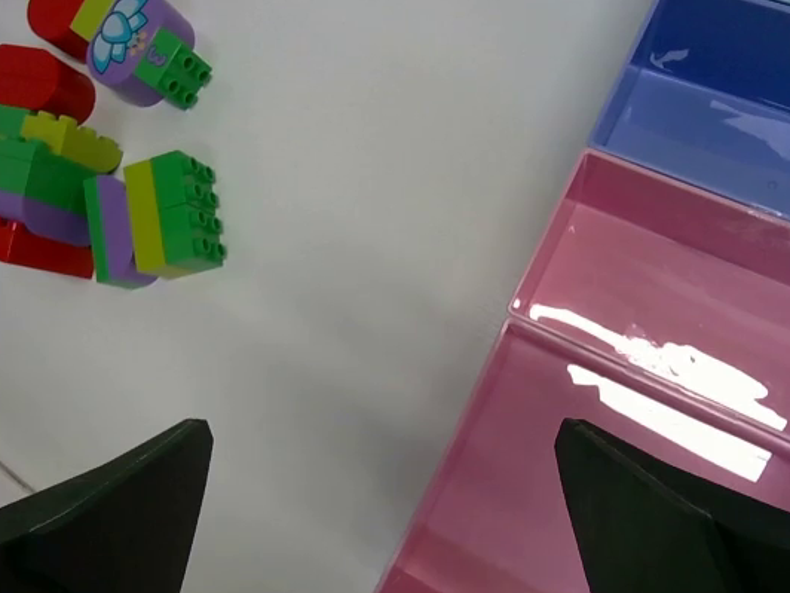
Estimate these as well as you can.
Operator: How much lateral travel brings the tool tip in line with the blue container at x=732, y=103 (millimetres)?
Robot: Best guess: 171 millimetres right.
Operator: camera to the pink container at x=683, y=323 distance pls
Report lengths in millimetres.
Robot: I'd estimate 285 millimetres.
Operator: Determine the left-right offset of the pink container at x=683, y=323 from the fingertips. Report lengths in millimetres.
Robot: Maybe 147 millimetres right.
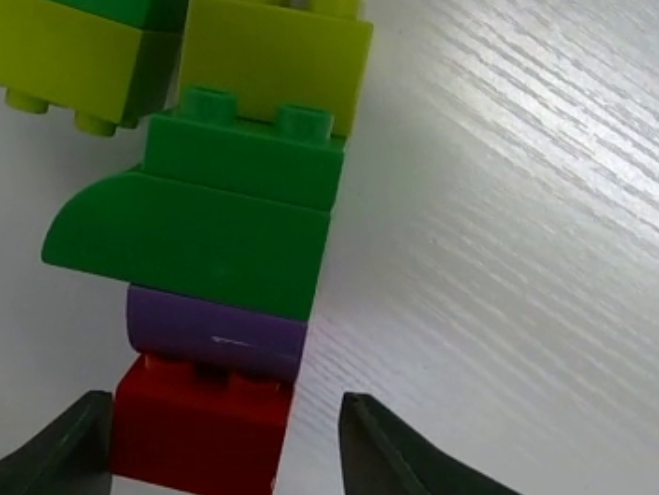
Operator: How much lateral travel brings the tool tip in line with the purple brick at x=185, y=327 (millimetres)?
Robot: Best guess: 6 millimetres left.
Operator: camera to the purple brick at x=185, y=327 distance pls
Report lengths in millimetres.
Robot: I'd estimate 125 millimetres.
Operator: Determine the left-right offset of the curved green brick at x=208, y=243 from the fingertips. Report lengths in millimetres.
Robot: Maybe 2 millimetres left.
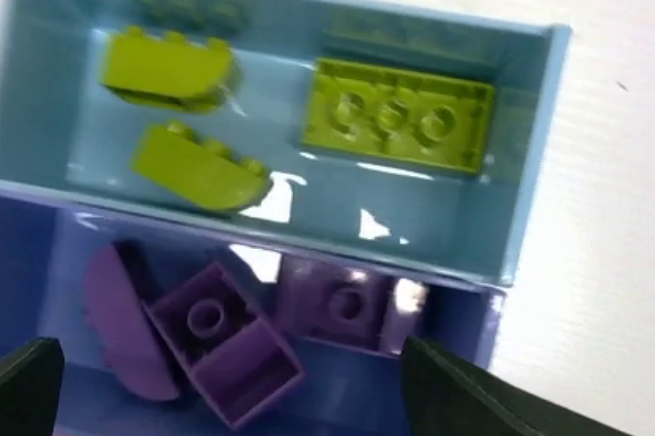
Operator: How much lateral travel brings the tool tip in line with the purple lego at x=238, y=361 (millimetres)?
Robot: Best guess: 2 millimetres right.
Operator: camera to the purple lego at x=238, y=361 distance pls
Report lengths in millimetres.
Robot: I'd estimate 220 millimetres.
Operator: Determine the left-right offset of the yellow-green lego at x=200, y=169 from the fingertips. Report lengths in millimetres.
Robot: Maybe 11 millimetres left.
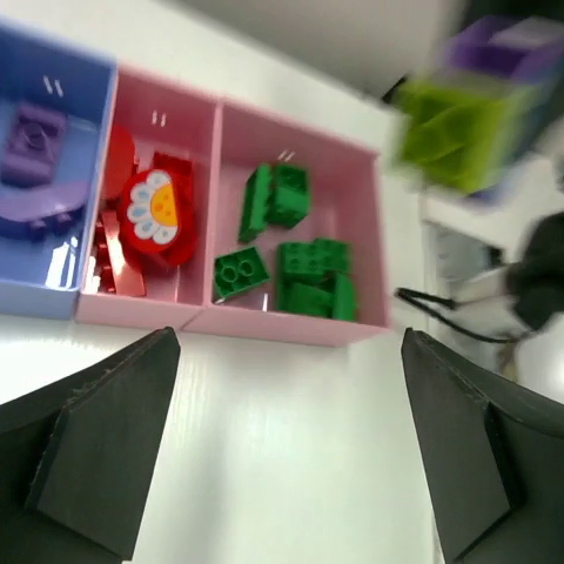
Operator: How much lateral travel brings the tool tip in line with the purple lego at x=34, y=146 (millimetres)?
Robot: Best guess: 183 millimetres left.
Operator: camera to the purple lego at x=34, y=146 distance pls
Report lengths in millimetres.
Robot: I'd estimate 319 millimetres.
